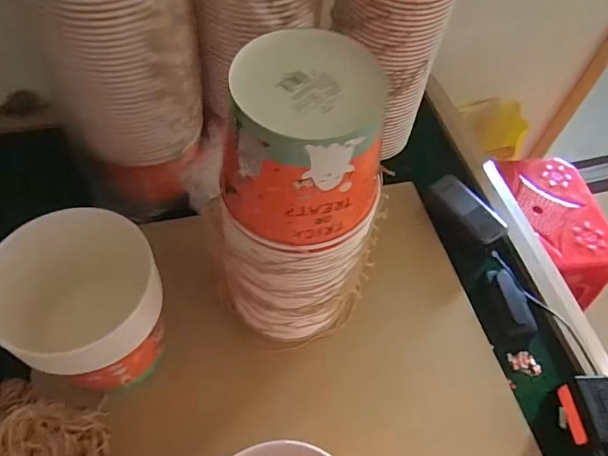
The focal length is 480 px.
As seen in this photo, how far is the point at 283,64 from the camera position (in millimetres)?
405

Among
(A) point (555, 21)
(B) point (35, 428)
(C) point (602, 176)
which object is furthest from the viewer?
(C) point (602, 176)

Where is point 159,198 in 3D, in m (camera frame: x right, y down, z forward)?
(-0.210, -0.043, 0.696)

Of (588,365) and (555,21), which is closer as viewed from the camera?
(588,365)

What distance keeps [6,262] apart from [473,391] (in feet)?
1.829

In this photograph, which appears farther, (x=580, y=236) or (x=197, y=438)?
(x=580, y=236)

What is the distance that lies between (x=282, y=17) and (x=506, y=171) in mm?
726

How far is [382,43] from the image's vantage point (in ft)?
2.124

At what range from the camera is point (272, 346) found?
2.074ft

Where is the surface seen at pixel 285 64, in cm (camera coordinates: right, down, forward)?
(-1.5, -13.8, 40.6)

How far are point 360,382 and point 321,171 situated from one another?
1.145ft

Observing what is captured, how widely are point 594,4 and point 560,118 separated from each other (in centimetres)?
33.1

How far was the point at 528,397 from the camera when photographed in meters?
0.658

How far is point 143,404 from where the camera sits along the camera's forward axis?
56.9cm

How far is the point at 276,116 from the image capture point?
0.370 m

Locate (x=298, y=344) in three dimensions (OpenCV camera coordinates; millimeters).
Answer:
(-8, 155, 637)

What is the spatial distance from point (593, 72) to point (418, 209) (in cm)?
89.1

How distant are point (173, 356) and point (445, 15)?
0.586 meters

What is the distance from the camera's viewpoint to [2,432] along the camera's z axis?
0.507 m

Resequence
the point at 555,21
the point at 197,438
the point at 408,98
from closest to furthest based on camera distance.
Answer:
1. the point at 197,438
2. the point at 408,98
3. the point at 555,21

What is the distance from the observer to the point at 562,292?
0.723 meters

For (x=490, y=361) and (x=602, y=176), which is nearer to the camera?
(x=490, y=361)

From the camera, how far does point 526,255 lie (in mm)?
753
